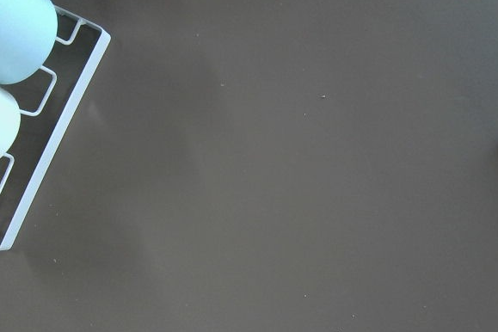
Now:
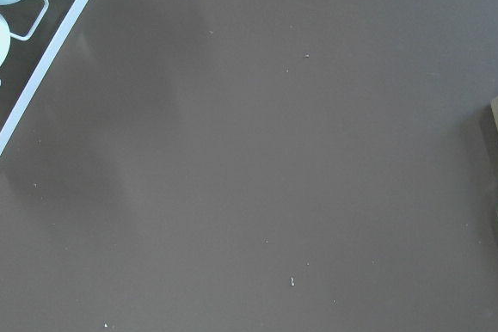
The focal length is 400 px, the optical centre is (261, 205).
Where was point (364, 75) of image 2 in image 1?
[386, 108]
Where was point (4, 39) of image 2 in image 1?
[14, 117]
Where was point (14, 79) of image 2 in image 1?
[27, 155]
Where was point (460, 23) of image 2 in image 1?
[480, 43]
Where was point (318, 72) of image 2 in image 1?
[337, 111]
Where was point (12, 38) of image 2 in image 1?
[22, 115]
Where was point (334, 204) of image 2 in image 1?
[372, 247]
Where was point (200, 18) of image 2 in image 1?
[210, 72]
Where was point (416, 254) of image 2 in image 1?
[472, 292]
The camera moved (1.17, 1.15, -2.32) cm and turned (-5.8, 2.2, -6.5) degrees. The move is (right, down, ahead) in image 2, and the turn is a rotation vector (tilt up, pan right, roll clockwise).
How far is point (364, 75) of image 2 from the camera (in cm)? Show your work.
Match in image 1: (386, 108)
Lens distortion: small
With the camera's turn undone = (386, 108) rotated by (5.8, -2.2, 6.5) degrees = (385, 80)
Shift in x = 385 - 364 = 21 px
Pixels from centre = 385 - 261 = 124 px
Depth = (focal length × move right - pixels from centre × move ahead) / shift = (400 × 1.17 - 124 × (-2.32)) / 21 = (468 - (-287.68)) / 21 = 755.68 / 21 = 36.0 cm
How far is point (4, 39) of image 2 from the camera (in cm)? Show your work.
Match in image 1: (14, 117)
Lens distortion: small
With the camera's turn undone = (14, 117) rotated by (5.8, -2.2, 6.5) degrees = (-1, 40)
Shift in x = -1 - 4 = -5 px, too small to triangulate
Depth ≈ 29.8 cm
